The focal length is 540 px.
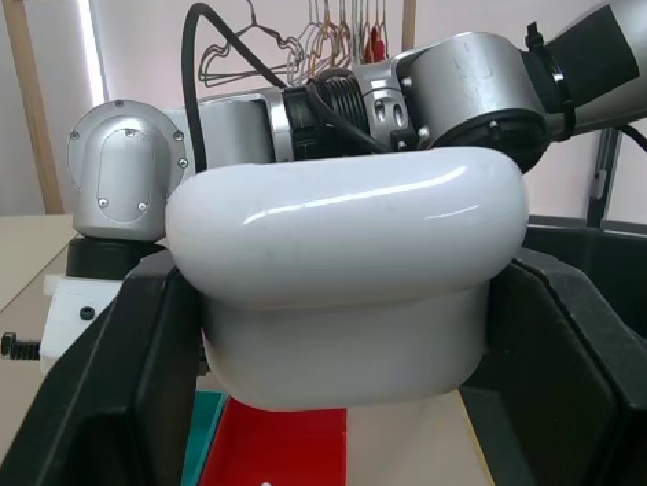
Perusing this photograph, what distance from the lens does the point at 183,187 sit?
0.262 ft

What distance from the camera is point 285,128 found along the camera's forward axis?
27.9cm

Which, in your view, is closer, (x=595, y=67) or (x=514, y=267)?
(x=514, y=267)

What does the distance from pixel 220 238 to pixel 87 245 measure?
194mm

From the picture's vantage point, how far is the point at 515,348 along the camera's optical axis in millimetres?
84

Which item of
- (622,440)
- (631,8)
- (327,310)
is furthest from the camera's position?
(631,8)

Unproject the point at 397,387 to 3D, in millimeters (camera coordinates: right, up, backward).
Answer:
(13, -25, -96)

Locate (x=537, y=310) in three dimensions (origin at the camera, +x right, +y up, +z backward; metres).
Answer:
(0.030, -0.009, -0.078)

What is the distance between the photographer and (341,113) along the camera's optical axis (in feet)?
0.928

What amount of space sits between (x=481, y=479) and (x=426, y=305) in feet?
0.832

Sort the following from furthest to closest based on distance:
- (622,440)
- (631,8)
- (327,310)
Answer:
(631,8), (327,310), (622,440)

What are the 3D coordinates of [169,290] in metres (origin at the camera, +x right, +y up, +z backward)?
(-0.022, -0.007, -0.077)

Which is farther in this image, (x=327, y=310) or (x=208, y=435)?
(x=208, y=435)

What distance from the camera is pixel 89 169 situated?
0.244 m

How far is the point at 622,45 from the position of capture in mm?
270

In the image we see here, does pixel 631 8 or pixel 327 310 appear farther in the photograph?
pixel 631 8

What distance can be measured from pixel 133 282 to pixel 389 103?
0.748 feet

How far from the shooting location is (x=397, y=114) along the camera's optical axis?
284mm

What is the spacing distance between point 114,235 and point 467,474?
8.92 inches

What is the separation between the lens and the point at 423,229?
0.075 meters

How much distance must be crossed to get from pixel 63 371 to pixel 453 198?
56 millimetres

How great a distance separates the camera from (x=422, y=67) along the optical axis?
0.281 m

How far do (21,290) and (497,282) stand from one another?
0.524 meters
